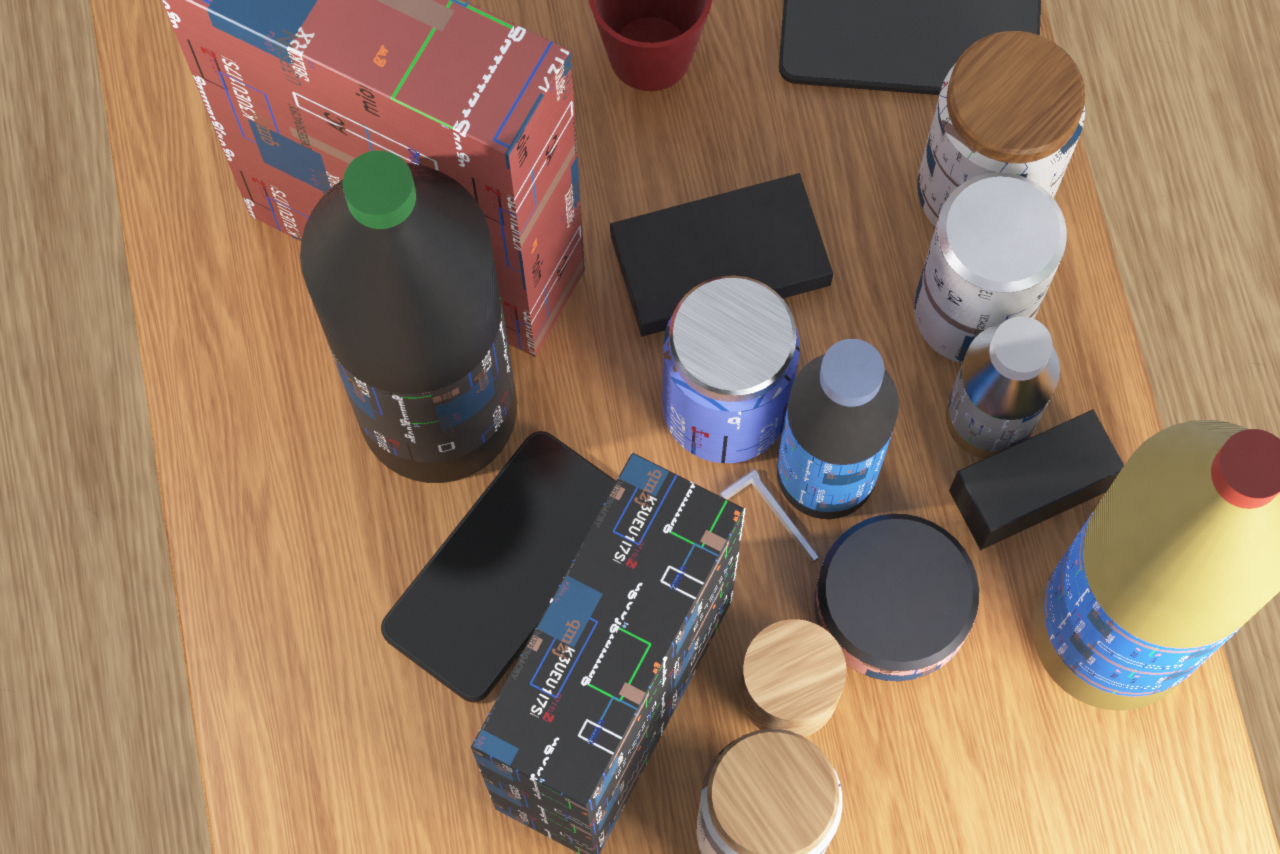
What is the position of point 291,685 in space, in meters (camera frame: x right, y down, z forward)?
(-0.186, 0.138, 1.272)

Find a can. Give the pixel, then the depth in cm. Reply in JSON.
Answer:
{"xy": [897, 596], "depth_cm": 125.0}

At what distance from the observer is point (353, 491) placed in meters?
1.304

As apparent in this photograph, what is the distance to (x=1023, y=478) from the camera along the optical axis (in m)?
1.264

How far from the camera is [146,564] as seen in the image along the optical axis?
2264mm

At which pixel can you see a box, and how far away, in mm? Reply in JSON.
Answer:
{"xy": [719, 245], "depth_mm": 1325}

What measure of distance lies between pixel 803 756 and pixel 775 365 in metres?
0.200

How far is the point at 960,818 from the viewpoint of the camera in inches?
49.21

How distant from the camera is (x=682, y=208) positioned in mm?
1332

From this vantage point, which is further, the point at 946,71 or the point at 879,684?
the point at 946,71

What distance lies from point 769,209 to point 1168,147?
3.821 feet

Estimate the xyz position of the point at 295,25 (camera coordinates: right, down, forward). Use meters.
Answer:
(-0.156, -0.182, 1.084)

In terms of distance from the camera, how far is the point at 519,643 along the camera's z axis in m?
1.270

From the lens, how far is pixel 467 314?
109.5 cm

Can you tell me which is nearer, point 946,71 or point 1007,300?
point 1007,300

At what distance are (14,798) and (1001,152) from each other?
132.6 cm

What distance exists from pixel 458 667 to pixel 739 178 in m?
0.323

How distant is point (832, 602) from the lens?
1.249m

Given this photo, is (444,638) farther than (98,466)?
No
